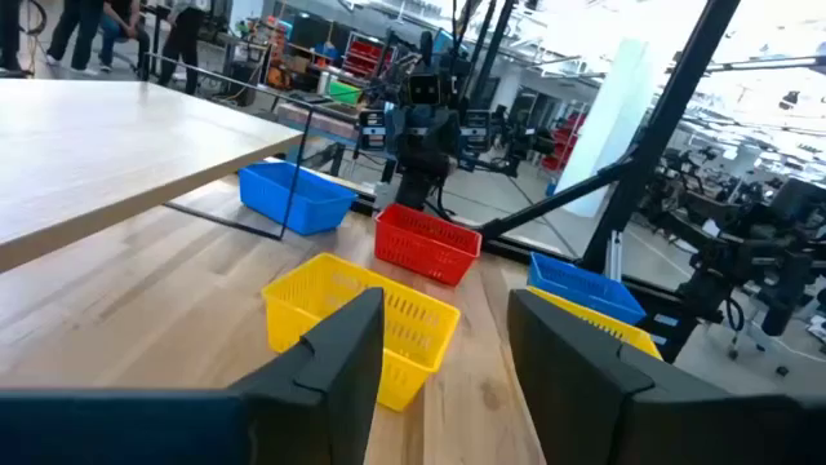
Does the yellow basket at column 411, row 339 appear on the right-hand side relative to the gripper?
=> no
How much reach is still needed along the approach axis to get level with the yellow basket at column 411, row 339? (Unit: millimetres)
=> Approx. 263 millimetres.
